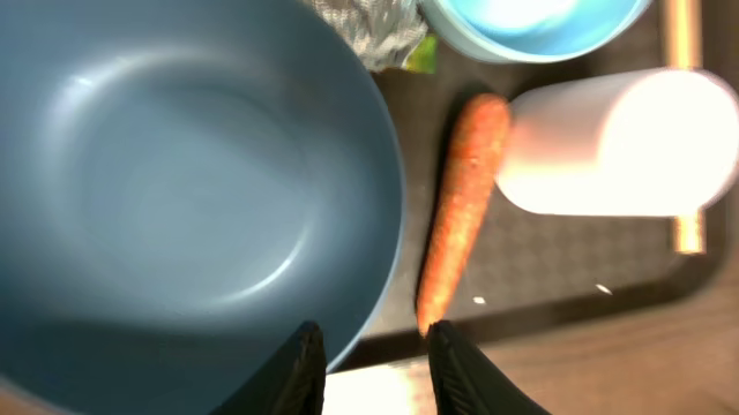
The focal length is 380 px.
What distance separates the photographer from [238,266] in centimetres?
20.7

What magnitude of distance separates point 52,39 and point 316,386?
19.3 centimetres

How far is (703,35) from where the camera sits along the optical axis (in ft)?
0.751

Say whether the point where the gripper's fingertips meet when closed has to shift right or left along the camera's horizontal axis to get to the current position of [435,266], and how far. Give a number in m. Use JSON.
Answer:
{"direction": "right", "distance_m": 0.035}

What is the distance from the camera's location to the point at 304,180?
0.675 ft

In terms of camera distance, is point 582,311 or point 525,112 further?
point 582,311

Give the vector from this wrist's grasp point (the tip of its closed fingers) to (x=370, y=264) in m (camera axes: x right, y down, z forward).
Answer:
(0.000, -0.007, 0.082)

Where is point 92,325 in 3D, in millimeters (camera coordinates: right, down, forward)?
(-141, 59, 187)

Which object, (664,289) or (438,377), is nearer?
(438,377)

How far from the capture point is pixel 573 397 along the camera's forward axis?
0.810ft

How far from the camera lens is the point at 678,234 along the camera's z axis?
0.242 metres

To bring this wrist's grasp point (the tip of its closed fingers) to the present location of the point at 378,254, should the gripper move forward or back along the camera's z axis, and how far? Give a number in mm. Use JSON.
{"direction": "forward", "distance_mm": 79}

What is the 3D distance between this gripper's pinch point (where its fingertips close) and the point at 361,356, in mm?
139

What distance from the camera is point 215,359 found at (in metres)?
0.192

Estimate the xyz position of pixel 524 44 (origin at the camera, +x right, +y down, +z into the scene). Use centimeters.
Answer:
(8.0, -8.6, 19.6)

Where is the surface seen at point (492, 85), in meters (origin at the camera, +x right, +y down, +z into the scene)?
(0.069, -0.071, 0.216)

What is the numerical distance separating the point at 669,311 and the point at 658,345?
0.024m

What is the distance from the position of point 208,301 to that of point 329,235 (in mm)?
77

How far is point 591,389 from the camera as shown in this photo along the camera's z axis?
248 millimetres

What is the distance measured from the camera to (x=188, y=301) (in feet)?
0.671

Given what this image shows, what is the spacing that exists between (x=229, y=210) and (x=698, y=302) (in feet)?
1.011

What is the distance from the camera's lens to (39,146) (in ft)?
0.591

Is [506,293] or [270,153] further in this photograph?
[506,293]

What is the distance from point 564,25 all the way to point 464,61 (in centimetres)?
5.3

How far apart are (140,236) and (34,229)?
4.5cm

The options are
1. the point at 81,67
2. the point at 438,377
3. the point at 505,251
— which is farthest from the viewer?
the point at 505,251

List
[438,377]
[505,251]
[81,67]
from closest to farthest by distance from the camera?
[438,377] → [81,67] → [505,251]
